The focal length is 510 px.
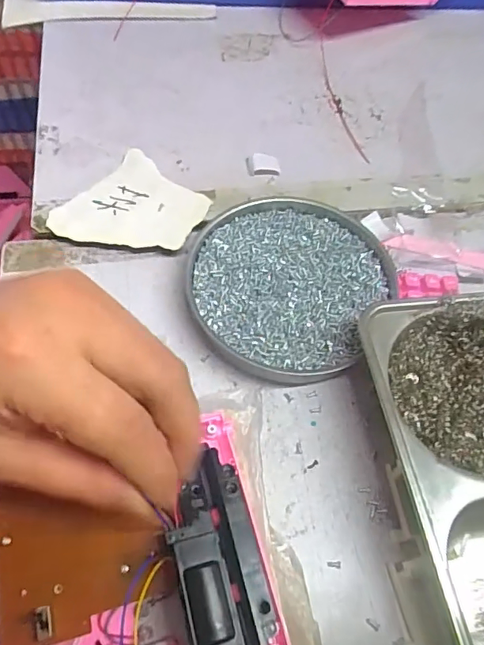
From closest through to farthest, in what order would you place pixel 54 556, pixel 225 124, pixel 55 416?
pixel 55 416 → pixel 54 556 → pixel 225 124

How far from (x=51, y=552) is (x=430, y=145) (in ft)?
1.34

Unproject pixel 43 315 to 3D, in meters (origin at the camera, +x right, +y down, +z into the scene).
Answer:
(-0.064, -0.002, 0.165)

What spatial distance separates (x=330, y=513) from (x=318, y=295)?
13.8 centimetres

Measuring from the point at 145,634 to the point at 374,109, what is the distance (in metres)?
0.43

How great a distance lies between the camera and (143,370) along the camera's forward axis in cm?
17.8

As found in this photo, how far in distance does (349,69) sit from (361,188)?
0.15 meters

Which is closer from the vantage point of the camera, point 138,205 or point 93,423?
point 93,423

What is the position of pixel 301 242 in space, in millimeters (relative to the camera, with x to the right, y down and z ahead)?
(42, -57, 361)

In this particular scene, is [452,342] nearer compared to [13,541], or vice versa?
[13,541]

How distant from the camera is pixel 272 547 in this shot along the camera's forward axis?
24.3 cm

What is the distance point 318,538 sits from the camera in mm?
276

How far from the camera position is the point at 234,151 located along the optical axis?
0.41 meters

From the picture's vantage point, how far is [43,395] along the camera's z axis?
0.15m

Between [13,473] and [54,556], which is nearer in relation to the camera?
[13,473]

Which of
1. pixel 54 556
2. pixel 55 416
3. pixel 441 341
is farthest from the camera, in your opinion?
pixel 441 341

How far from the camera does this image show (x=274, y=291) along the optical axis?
0.34 meters

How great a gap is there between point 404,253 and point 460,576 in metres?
0.21

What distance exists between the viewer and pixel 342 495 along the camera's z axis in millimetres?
289

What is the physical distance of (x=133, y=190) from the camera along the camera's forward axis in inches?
14.99

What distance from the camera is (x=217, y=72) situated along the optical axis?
0.47m

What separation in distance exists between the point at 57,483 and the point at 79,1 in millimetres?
499

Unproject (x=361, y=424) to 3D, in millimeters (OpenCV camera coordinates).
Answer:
(73, 63, 310)
